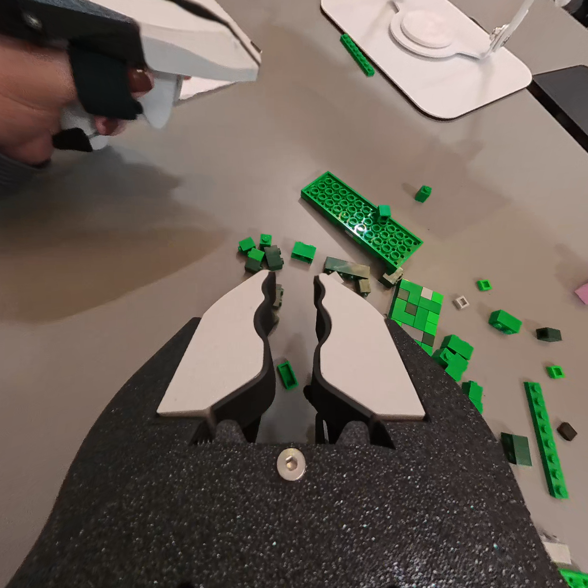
Query: Could you estimate how far the tiled green assembly at (x=416, y=308) is from the camera?
[a] 26.1 cm
[b] 17.3 cm
Result: [b]
Query: the depth at the small green brick at (x=287, y=375)?
[a] 15.5 cm
[b] 34.1 cm
Result: [a]
Query: The spot at (x=298, y=149) or the spot at (x=76, y=106): which one is nearer the camera?
[a] the spot at (x=76, y=106)
[b] the spot at (x=298, y=149)
Result: [a]
Query: What depth would a depth sensor at the camera report for the green studded plate at (x=359, y=219)?
[a] 8.0 cm
[b] 12.2 cm
[c] 5.2 cm
[d] 18.8 cm
Result: [d]
Query: Quick one: the spot at (x=208, y=406) or the spot at (x=333, y=165), which is farther out from the camera?
[a] the spot at (x=208, y=406)
[b] the spot at (x=333, y=165)
Result: [b]
Query: From the camera's point of view, which is nearer: the spot at (x=6, y=152) or the spot at (x=523, y=363)?
[a] the spot at (x=523, y=363)
[b] the spot at (x=6, y=152)
Result: [b]
Query: Estimate the true distance between the small green brick at (x=287, y=375) and the spot at (x=6, y=152).
[a] 10.0 cm
[b] 21.5 cm
Result: [b]
